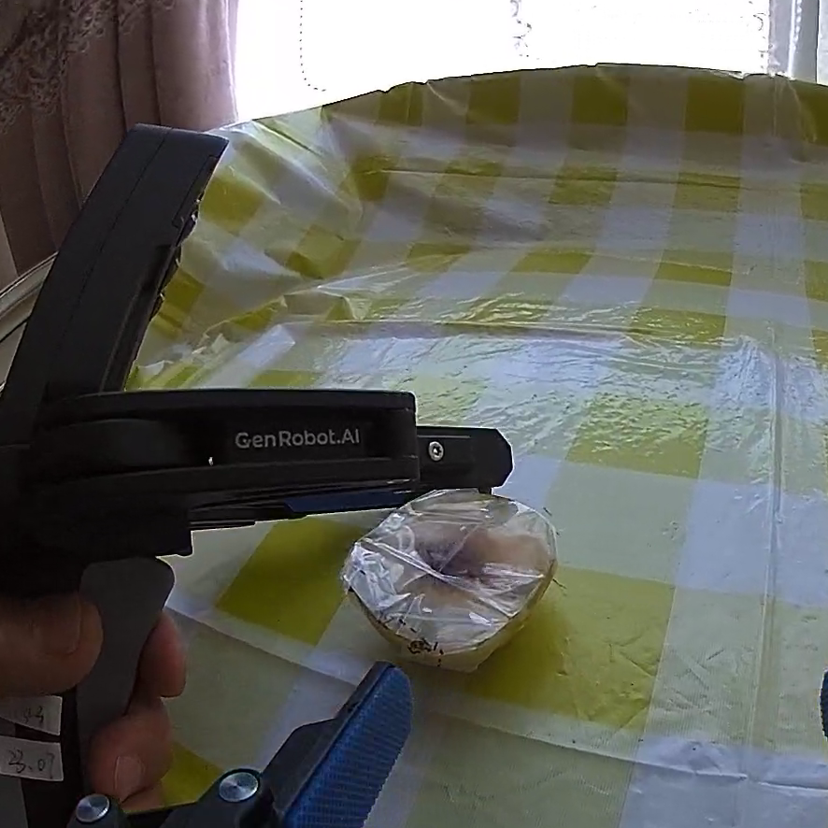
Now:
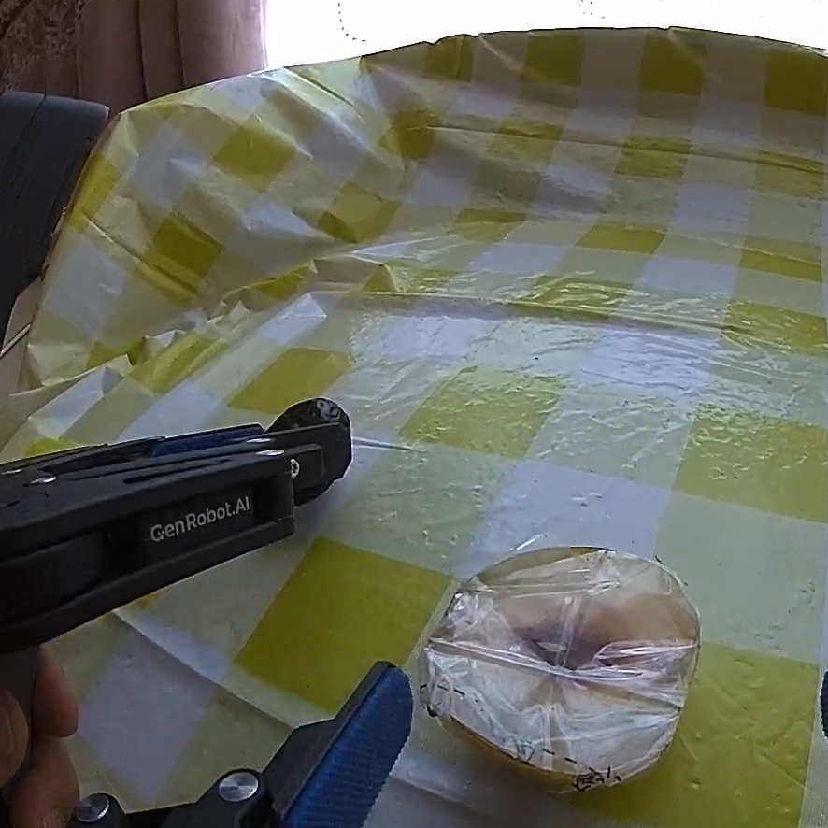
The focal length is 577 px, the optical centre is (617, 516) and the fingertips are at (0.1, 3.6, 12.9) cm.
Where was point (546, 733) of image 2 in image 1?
[409, 611]
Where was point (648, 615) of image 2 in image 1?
[517, 548]
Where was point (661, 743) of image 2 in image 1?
[487, 635]
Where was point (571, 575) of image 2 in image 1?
[474, 512]
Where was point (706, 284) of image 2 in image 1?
[621, 295]
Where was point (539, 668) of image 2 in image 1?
[423, 569]
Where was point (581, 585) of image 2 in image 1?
[479, 519]
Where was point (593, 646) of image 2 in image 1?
[468, 563]
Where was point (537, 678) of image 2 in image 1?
[418, 574]
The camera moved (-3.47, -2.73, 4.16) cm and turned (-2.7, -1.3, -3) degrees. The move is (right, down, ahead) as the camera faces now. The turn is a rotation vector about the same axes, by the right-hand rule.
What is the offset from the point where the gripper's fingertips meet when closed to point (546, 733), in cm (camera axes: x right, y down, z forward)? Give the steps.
Match in image 1: (409, 611)
Lens distortion: small
Corrected for the turn = (409, 611) rotated by (2.7, 1.3, 3) degrees = (421, 572)
Disparity in y = 572 − 733 = -161 px
Pixels from centre = 572 − 516 = 56 px
Depth = (focal length × move down − pixels from centre × move ahead) ÷ disparity = (577 × (-2.73) − 56 × 4.16) ÷ (-161) = (-1575.21 − 232.96) ÷ (-161) = -1808.17 ÷ (-161) = 11.2 cm
Right of the camera ≈ -1.5 cm
Down from the camera ≈ 4.4 cm
Offset = (right, down, depth) − fingertips = (-1.5, 4.4, 11.2) − (0.1, 3.6, 12.9) = (-1.6, 0.8, -1.7) cm
Between the fingers? yes
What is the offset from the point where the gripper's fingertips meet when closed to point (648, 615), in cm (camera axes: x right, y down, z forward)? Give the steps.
Match in image 1: (517, 548)
Lens distortion: small
Corrected for the turn = (517, 548) rotated by (2.7, 1.3, 3) degrees = (530, 516)
Disparity in x = 530 − 648 = -118 px
Pixels from centre = 530 − 617 = -87 px
Depth = (focal length × move right − pixels from centre × move ahead) ÷ disparity = (577 × (-3.47) − (-87) × 4.16) ÷ (-118) = (-2002.19 − (-361.92)) ÷ (-118) = -1640.27 ÷ (-118) = 13.9 cm
Right of the camera = (x − centre x) × depth ÷ focal length = (648 − 617) × 13.9 ÷ 577 = 0.7 cm
Down from the camera = (y − centre y) × depth ÷ focal length = (615 − 516) × 13.9 ÷ 577 = 2.4 cm
Offset = (right, down, depth) − fingertips = (0.7, 2.4, 13.9) − (0.1, 3.6, 12.9) = (0.6, -1.2, 1.0) cm
Between the fingers? maybe
